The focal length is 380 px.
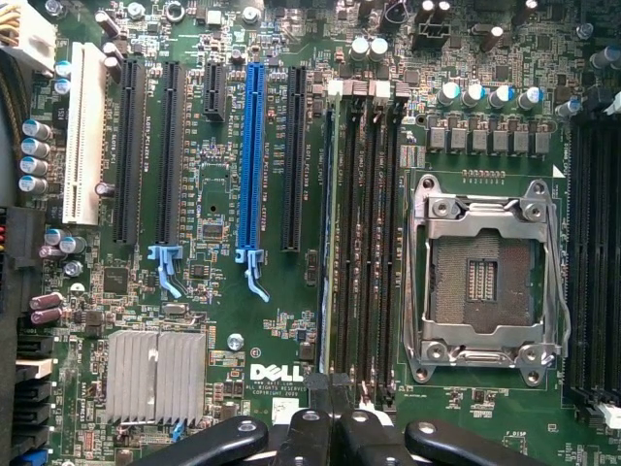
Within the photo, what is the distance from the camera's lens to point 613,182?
0.627 ft

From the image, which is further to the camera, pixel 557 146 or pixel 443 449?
pixel 557 146

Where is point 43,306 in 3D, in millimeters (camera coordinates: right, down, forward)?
(-128, 33, 182)

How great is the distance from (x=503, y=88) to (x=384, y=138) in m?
0.062

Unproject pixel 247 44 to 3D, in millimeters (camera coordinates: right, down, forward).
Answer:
(-32, -99, 194)

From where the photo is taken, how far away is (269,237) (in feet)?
0.629

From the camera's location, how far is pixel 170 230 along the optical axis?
0.604 ft

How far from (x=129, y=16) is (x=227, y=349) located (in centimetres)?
17.7

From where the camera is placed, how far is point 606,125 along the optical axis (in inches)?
7.42

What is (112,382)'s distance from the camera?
18.0 cm

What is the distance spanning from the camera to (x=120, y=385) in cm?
18.0

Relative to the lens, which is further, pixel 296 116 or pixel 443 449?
pixel 296 116

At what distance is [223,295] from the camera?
7.51 inches

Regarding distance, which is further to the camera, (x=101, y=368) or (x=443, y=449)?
(x=101, y=368)

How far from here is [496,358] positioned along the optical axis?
186 mm

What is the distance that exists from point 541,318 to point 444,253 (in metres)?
0.058

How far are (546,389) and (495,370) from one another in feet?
0.092

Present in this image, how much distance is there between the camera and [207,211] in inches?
7.56

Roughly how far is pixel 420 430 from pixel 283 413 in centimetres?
11.8

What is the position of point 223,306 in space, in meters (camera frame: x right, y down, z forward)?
(-0.043, 0.034, 0.191)

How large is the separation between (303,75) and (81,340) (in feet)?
0.563
